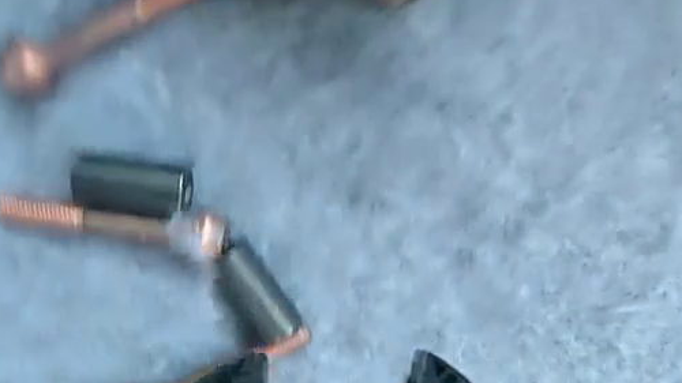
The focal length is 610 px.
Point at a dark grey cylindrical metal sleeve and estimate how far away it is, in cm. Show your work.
Pixel: (107, 183)
Opposite edges: (71, 178), (193, 193)
Apparent size = √((193 − 71)² + (193 − 178)²) = 123 px
Physical size ≈ 3.6 cm
Depth = focal length × physical size ÷ apparent size = 610 × 3.6 ÷ 123 = 17.9 cm
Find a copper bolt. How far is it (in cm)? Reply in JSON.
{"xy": [32, 67], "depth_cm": 17.4}
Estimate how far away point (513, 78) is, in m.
0.190
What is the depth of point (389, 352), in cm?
21.6
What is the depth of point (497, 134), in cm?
19.5
